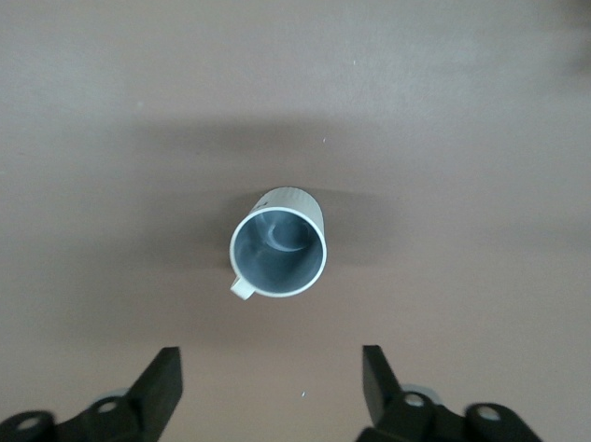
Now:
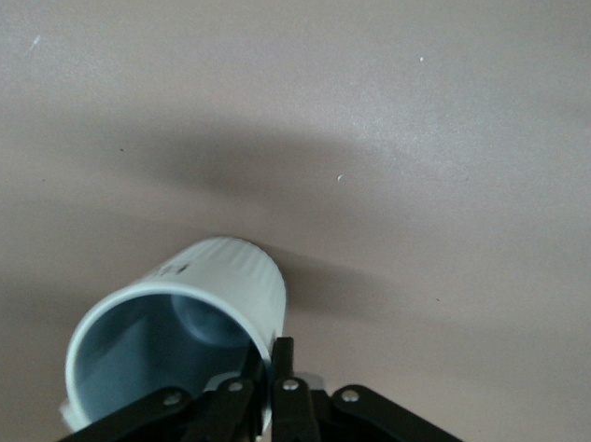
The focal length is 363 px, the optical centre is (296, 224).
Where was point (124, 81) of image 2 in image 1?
[196, 114]
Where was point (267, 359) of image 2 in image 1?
on the gripper
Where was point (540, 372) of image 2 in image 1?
[471, 226]
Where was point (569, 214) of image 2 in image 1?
[463, 128]
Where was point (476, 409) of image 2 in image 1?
[440, 257]
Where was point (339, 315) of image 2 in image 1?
[346, 219]
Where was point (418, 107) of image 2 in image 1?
[362, 89]
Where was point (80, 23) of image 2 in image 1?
[166, 88]
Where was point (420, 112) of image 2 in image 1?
[364, 91]
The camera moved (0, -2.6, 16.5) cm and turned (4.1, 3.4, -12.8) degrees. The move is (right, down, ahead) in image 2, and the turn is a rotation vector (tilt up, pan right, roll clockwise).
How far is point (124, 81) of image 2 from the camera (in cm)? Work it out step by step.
Same point in image 1: (196, 114)
Lens distortion: small
With the camera's turn undone = (196, 114) rotated by (-4.1, -3.4, 12.8) degrees = (199, 119)
Parallax in x = 199 - 124 = 75 px
Pixels from centre = 199 - 296 = -97 px
Depth = (focal length × move right - pixels from centre × move ahead) / parallax = (363 × 0 - (-97) × 16.5) / 75 = (0 - (-1600.5)) / 75 = 1600.5 / 75 = 21.3 cm
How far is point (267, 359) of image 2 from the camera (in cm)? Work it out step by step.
Same point in image 1: it moves with the camera, so can't triangulate
Depth ≈ 13.8 cm
